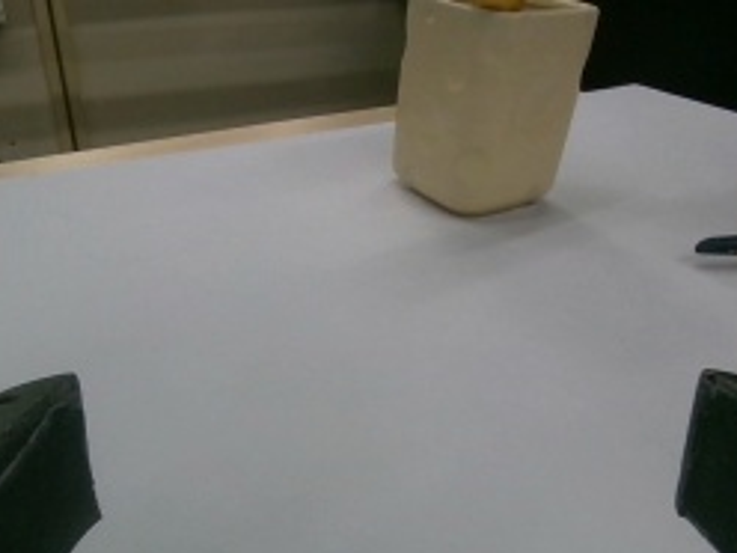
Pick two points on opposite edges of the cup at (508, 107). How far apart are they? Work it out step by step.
Actual size ≈ 9.6 cm
Edges: (400, 95), (571, 114)
Size in the image = √((571 - 400)² + (114 - 95)²) = 172 px
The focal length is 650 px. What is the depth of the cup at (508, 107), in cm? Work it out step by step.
Distance from the camera = focal length × actual size / size in the image = 650 × 9.6 / 172 = 36.3 cm
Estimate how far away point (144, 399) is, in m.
0.236
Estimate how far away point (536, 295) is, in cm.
30.8
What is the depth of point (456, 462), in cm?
21.6
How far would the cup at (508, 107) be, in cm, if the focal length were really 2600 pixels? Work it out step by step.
Distance from the camera = focal length × actual size / size in the image = 2600 × 9.6 / 172 = 145.1 cm
